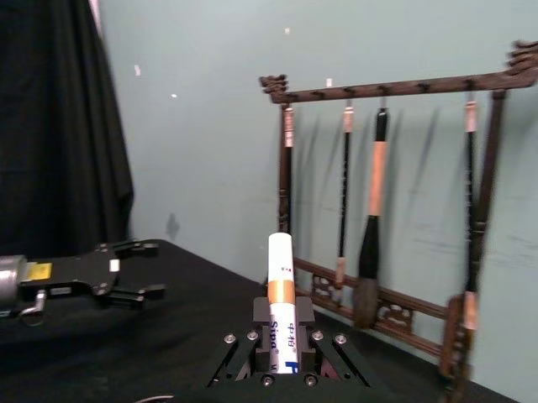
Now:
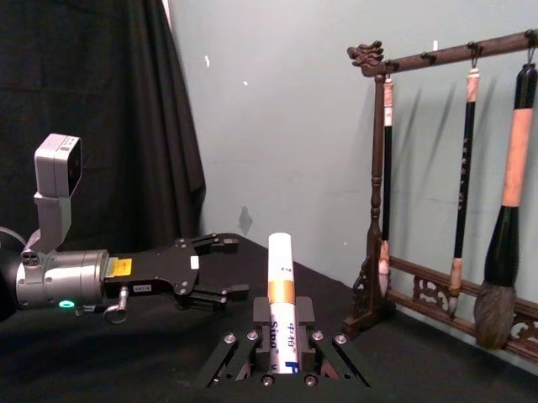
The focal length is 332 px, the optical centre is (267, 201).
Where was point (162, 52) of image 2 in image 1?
[90, 57]
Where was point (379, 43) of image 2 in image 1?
[284, 76]
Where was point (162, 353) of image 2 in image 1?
[81, 354]
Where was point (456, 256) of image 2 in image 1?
[339, 256]
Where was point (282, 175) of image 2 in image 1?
[208, 184]
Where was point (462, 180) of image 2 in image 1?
[343, 194]
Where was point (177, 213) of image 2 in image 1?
[104, 219]
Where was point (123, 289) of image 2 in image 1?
[41, 291]
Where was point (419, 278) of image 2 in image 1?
[315, 275]
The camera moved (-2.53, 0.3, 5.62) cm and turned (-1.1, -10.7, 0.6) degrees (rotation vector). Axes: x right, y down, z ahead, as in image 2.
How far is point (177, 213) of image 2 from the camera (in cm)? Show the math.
Match in image 1: (104, 219)
Lens distortion: small
With the camera's turn undone = (104, 219) rotated by (1.1, 10.7, -0.6) degrees = (175, 213)
Shift in x = 175 - 177 = -2 px, too small to triangulate
Depth by eye ~ 99.6 cm
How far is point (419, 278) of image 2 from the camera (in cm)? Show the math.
Match in image 1: (315, 275)
Lens distortion: small
With the camera's turn undone = (315, 275) rotated by (1.1, 10.7, -0.6) degrees = (381, 271)
Shift in x = 381 - 419 = -38 px
Pixels from centre = 381 - 267 = 114 px
Depth = (focal length * move right - pixels from centre * move ahead) / shift = (332 * (-2.53) - 114 * 5.62) / (-38) = (-839.96 - 640.68) / (-38) = -1480.64 / (-38) = 39.0 cm
